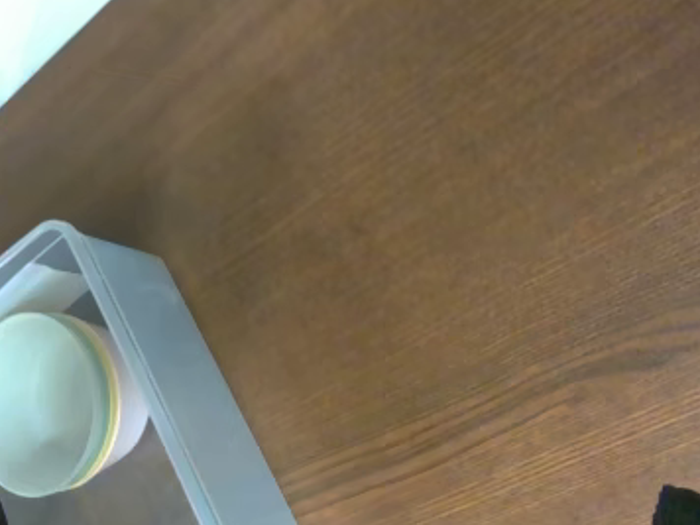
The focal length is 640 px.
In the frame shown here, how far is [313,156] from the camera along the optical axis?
421mm

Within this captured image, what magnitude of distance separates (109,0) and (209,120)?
15.1cm

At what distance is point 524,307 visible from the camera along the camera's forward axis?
359 mm

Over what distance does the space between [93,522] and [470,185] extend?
36.8 centimetres

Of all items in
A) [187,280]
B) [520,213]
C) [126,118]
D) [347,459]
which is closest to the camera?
[520,213]

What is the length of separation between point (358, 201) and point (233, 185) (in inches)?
3.80

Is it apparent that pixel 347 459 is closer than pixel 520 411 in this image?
No

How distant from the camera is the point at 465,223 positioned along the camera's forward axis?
377 mm

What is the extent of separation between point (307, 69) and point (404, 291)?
16.4 centimetres

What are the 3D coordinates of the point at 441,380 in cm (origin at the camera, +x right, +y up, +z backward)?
(5.3, -6.9, -37.2)

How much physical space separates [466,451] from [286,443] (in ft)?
0.385

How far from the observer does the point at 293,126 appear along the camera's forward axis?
429mm

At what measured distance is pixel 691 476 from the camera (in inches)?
12.53

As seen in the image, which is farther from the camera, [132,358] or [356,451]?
[356,451]

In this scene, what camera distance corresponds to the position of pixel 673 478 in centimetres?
32.1

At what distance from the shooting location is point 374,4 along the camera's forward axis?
0.415m

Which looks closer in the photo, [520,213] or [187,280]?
[520,213]

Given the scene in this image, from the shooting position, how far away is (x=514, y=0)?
380mm

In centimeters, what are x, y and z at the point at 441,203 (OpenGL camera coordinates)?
(5.4, 3.4, -38.4)

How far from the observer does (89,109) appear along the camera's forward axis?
1.663 ft

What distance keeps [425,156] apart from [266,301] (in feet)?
0.456

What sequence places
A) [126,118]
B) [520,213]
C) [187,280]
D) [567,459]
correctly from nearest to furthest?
[567,459] → [520,213] → [187,280] → [126,118]

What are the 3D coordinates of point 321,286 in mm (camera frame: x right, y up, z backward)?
(-19, -16, -409)
